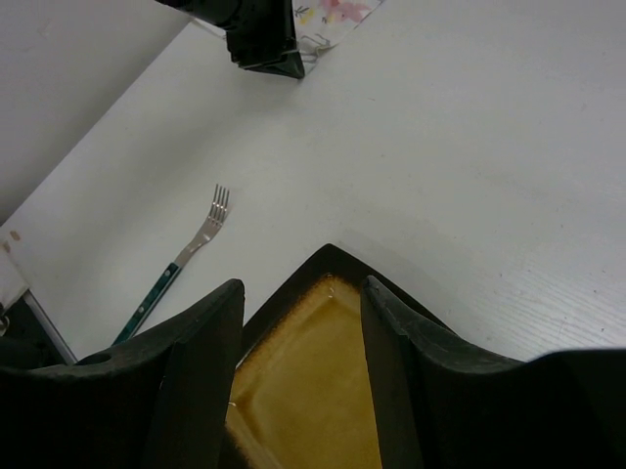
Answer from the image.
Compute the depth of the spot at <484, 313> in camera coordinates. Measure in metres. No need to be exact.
0.30

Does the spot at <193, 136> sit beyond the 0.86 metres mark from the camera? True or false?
false

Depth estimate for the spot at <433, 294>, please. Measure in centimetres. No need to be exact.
32

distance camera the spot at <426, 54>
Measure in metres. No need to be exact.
0.43

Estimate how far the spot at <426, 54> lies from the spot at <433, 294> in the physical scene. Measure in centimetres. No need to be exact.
28

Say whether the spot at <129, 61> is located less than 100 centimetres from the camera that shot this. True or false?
true

